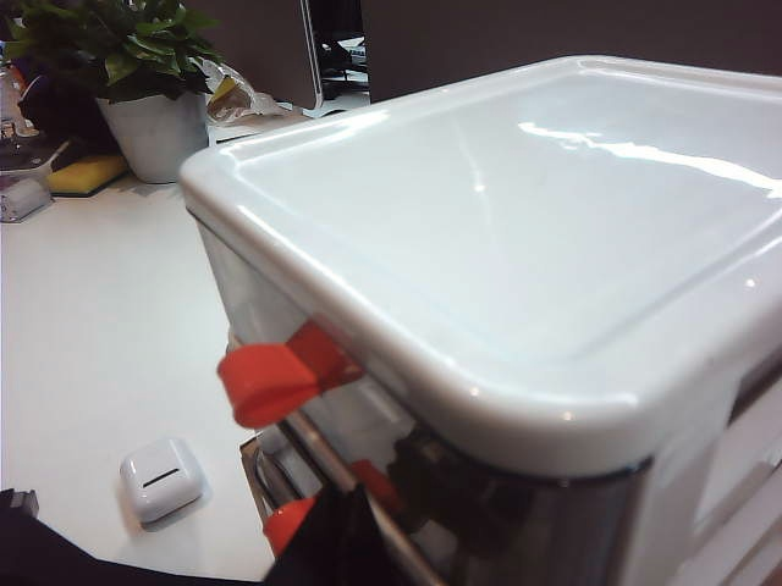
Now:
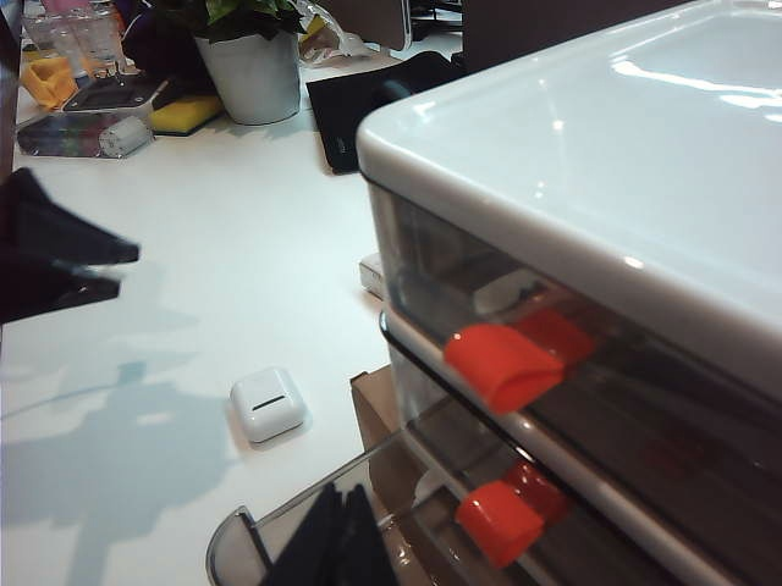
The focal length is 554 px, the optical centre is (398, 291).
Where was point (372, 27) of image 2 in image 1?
[283, 87]
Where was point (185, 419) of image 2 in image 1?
[68, 503]
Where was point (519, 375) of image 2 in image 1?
moved
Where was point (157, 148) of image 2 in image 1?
[56, 210]
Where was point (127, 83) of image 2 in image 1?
[24, 145]
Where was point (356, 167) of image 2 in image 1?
hidden
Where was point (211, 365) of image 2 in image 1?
[101, 440]
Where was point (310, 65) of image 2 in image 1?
[222, 124]
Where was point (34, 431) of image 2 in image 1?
out of view
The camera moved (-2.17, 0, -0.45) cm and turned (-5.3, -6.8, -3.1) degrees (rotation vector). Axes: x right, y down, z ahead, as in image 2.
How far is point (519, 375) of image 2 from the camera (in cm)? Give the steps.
In image 1: it moved, so can't triangulate
Depth ≈ 9.9 cm
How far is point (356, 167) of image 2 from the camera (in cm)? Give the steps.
In image 1: hidden, so can't triangulate
Depth ≈ 70.2 cm
